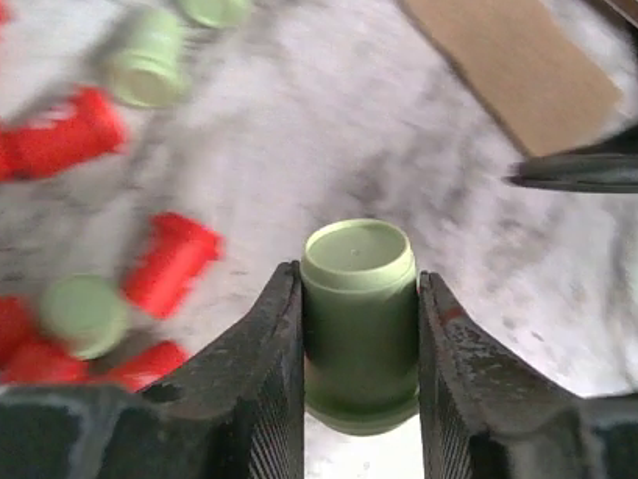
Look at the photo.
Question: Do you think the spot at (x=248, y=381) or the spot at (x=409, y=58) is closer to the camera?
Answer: That would be the spot at (x=248, y=381).

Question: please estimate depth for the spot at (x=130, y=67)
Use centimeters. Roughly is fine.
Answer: I'd estimate 29 centimeters.

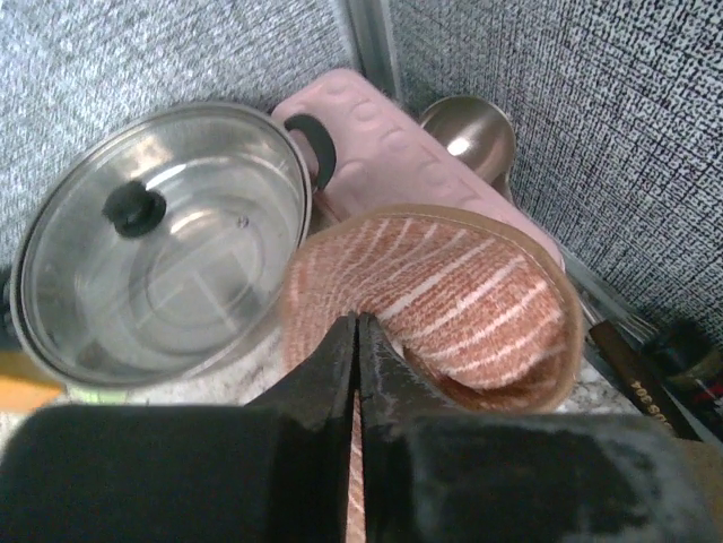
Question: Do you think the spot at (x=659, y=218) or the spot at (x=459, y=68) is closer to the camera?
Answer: That would be the spot at (x=659, y=218).

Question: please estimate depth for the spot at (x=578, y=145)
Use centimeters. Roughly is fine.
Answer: I'd estimate 34 centimeters.

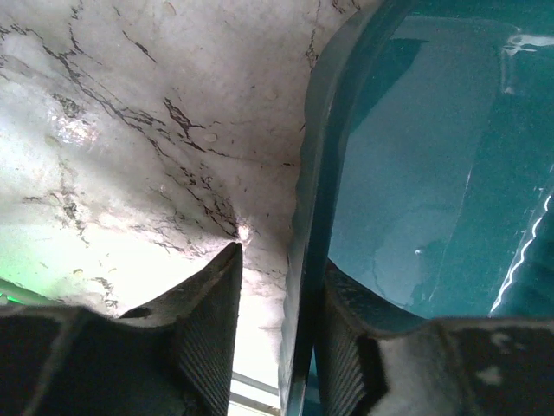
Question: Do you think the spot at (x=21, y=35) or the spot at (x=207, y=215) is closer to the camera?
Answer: That would be the spot at (x=21, y=35).

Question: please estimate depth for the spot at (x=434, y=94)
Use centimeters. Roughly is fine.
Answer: I'd estimate 14 centimeters.

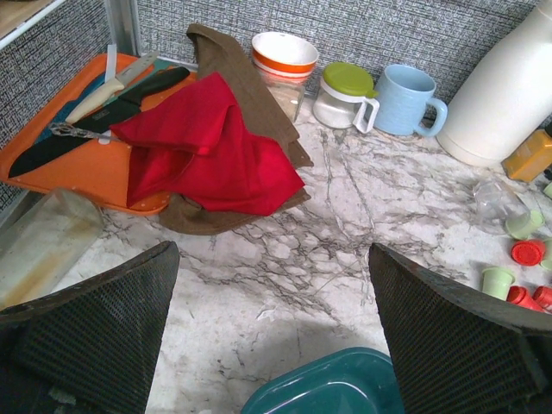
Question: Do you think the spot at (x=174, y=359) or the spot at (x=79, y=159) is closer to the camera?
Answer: That would be the spot at (x=174, y=359).

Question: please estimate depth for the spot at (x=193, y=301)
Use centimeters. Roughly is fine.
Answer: I'd estimate 36 centimeters.

